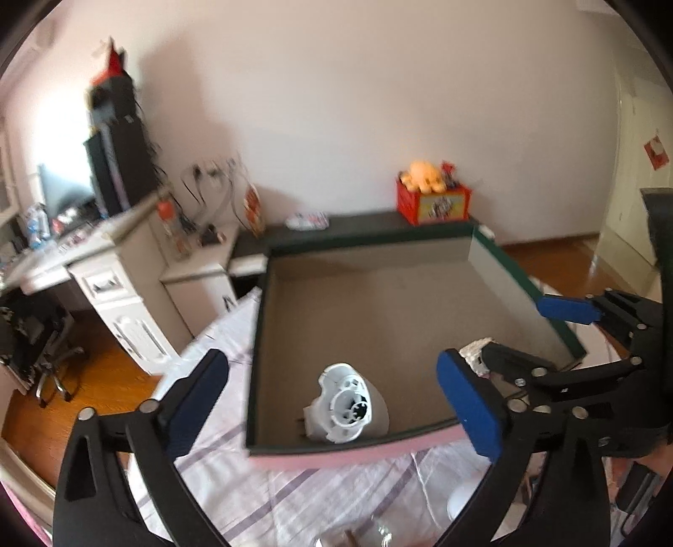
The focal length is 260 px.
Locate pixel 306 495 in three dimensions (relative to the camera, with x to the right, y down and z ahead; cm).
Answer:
(-1.8, 15.8, 13.7)

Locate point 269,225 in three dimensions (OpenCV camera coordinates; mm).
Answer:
(-298, -253, 1230)

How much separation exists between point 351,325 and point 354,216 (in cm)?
103.0

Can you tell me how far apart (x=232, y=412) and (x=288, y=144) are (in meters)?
1.105

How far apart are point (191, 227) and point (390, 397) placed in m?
1.233

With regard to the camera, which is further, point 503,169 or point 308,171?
point 503,169

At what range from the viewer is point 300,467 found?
0.145 m

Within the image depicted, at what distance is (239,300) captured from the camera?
1.025 m

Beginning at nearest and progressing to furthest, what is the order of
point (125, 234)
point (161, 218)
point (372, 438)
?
point (372, 438)
point (125, 234)
point (161, 218)

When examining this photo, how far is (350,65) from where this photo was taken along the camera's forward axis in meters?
0.853

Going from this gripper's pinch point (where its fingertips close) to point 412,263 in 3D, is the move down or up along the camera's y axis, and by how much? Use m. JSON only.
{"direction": "up", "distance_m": 0.053}

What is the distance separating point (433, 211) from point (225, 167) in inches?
38.48

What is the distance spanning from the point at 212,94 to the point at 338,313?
3.675 ft

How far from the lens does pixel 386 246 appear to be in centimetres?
31.9

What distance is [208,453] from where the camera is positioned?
0.525 ft

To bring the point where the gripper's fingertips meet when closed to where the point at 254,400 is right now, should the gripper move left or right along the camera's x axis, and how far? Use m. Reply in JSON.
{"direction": "left", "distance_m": 0.050}

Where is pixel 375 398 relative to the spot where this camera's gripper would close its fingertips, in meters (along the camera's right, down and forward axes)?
(0.030, 0.046, 0.026)

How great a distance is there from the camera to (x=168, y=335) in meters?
0.889

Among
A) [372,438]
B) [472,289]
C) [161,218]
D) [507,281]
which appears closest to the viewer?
[372,438]

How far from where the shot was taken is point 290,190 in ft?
3.824

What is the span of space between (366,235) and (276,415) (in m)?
0.224

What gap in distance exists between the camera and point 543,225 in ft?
5.031

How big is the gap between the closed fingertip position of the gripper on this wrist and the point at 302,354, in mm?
121

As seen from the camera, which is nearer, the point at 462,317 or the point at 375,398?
the point at 375,398

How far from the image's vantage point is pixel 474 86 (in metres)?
0.926

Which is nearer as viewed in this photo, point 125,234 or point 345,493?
point 345,493

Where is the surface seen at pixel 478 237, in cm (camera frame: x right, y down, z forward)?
(20.2, -5.4, 31.0)
